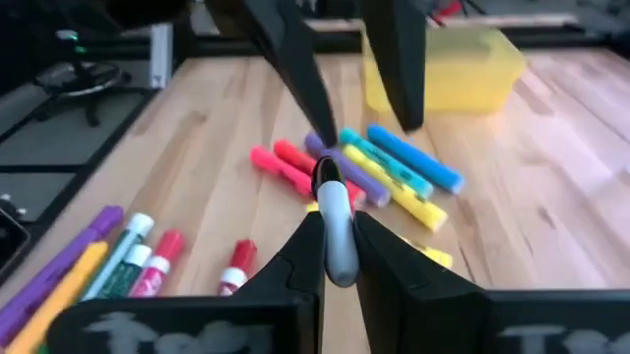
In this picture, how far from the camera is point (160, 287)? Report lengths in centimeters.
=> 24.4 cm
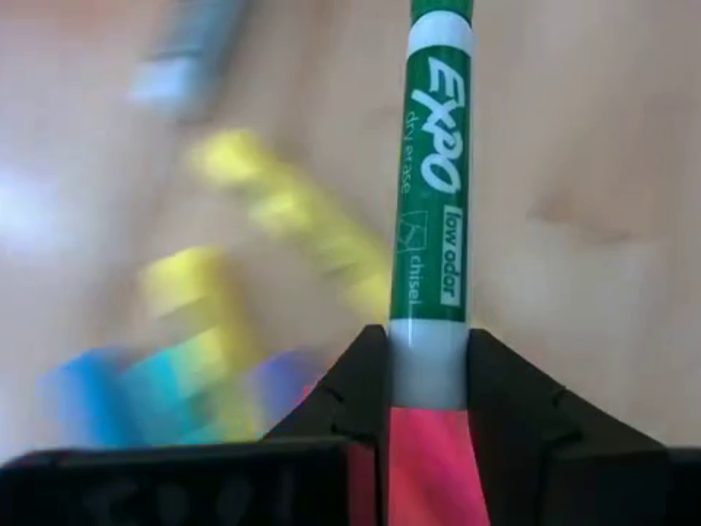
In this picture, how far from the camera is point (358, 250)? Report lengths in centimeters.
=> 17.2 cm
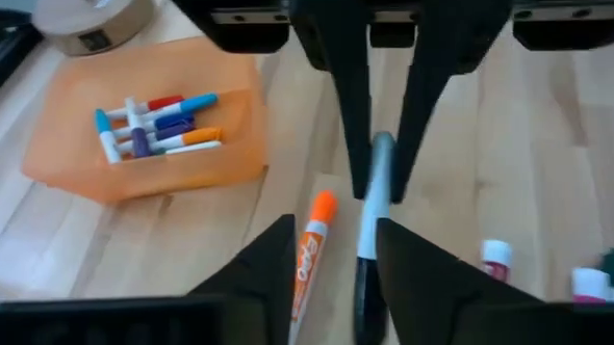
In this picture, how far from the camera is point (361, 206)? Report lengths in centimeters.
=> 28.0 cm
